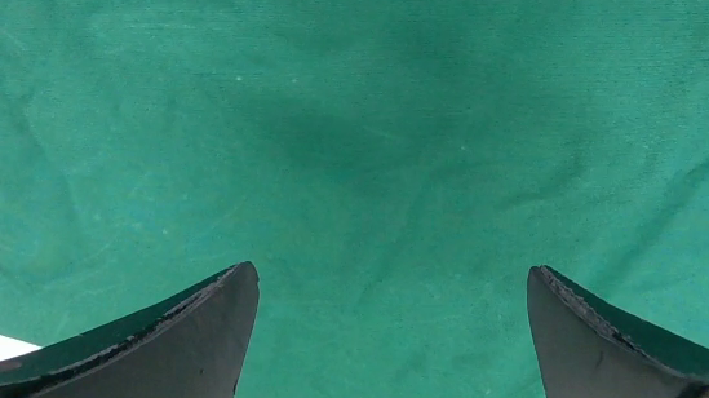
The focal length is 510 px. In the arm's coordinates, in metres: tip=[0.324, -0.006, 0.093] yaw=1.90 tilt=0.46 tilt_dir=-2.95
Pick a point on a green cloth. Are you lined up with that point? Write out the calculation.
Green cloth: at (397, 106)
Spot straight below the gripper: (389, 181)
Gap right in the picture ~ 0.003 m
Gap up in the picture ~ 0.033 m
Picture right, in the arm's axes = (cos(yaw), sin(yaw)) = (cos(1.90), sin(1.90)) = (-0.323, 0.946)
Picture up, in the arm's axes = (-sin(yaw), cos(yaw)) = (-0.946, -0.323)
Move = gap right * picture right + gap up * picture up = 0.003 * (-0.323, 0.946) + 0.033 * (-0.946, -0.323) = (-0.032, -0.008) m
Goal = tip + move = (0.324, -0.006) + (-0.032, -0.008) = (0.292, -0.014) m
Length of the move = sqrt((-0.032)**2 + (-0.008)**2) = 0.033 m
Lined up (within 0.02 m)? 0.033 >= 0.02, so no
